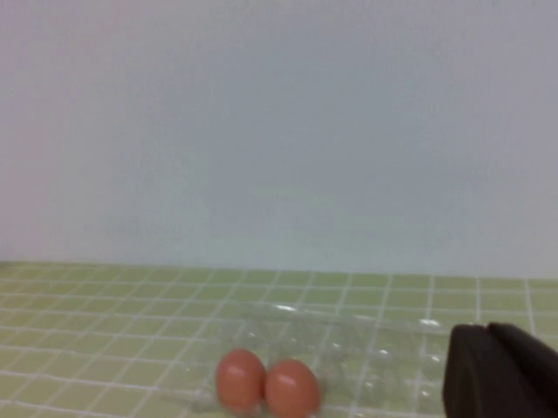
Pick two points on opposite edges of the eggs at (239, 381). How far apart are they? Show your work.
Actual size ≈ 4.0 cm
Edge pixels: (215, 381), (264, 381)
Size in the image = 264 − 215 = 49 px
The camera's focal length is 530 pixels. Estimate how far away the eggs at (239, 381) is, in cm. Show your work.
Depth = focal length × actual size ÷ size in the image = 530 × 4.0 ÷ 49 = 43.3 cm
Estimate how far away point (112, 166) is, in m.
0.70
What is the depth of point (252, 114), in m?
0.60
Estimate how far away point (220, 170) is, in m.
0.65
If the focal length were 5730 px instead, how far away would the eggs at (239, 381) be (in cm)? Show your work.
Depth = focal length × actual size ÷ size in the image = 5730 × 4.0 ÷ 49 = 467.8 cm
